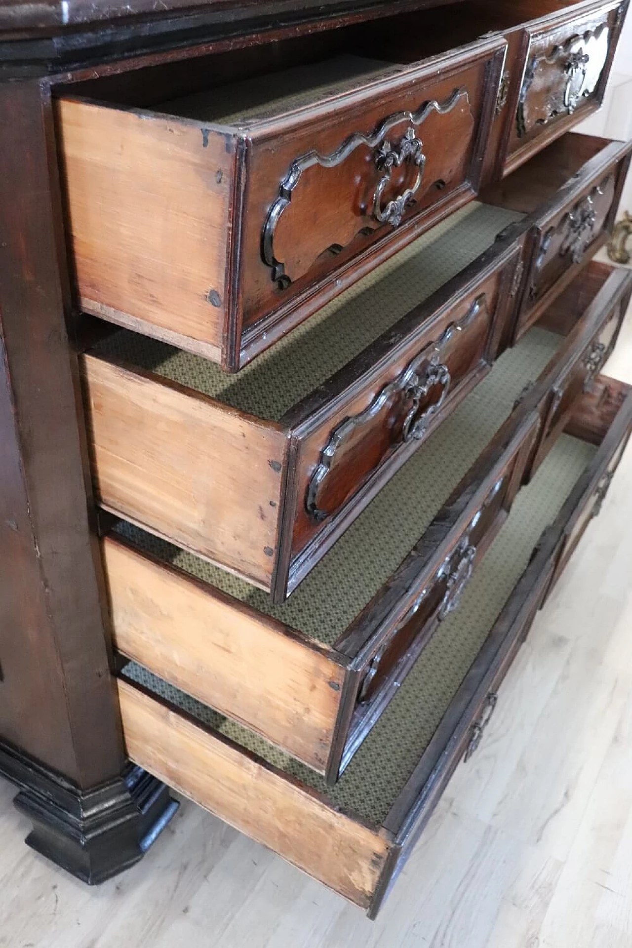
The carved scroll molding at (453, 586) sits 1.4 metres from the camera.
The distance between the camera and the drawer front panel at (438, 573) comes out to 1.4 metres.
